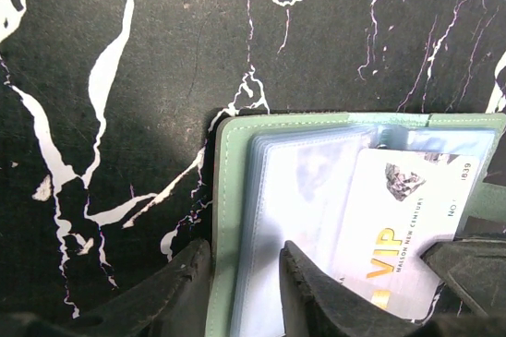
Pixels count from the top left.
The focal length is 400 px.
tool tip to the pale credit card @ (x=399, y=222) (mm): 73
